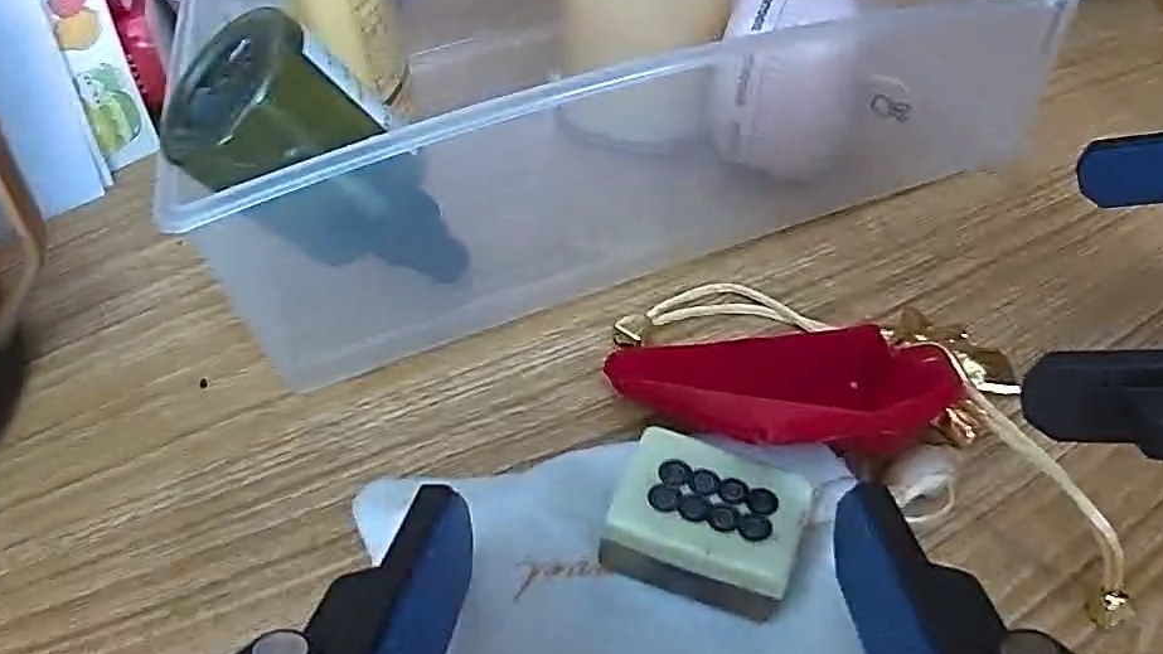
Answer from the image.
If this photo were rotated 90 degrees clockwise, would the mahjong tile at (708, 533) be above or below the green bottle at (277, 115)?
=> Below.
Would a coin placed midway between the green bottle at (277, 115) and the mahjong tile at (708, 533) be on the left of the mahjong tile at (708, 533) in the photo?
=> Yes.
